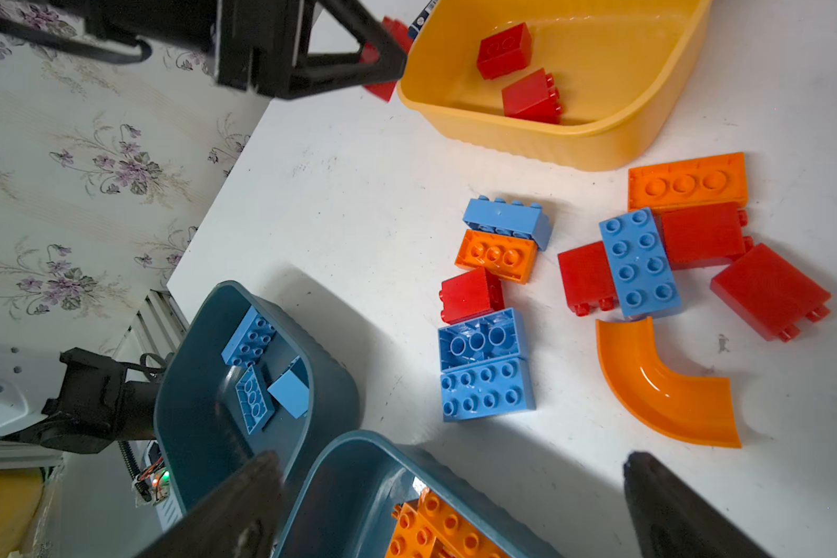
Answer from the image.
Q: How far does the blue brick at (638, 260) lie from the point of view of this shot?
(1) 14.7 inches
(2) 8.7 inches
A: (2) 8.7 inches
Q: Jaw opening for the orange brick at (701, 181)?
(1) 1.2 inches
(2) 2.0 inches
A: (1) 1.2 inches
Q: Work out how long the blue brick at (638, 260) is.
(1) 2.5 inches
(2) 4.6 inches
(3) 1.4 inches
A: (1) 2.5 inches
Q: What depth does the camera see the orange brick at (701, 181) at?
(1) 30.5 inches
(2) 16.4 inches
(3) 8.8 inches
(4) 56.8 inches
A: (3) 8.8 inches
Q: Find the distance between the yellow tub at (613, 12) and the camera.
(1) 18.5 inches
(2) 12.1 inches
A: (2) 12.1 inches
